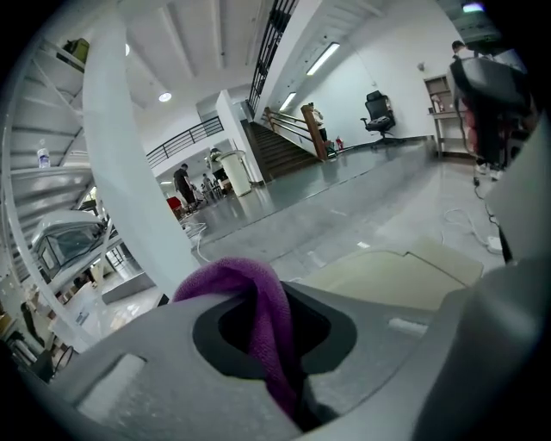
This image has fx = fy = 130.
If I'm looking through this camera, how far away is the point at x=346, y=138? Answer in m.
2.99
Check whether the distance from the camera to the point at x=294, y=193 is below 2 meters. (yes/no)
Yes.
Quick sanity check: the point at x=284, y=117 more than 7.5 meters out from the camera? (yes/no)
No.
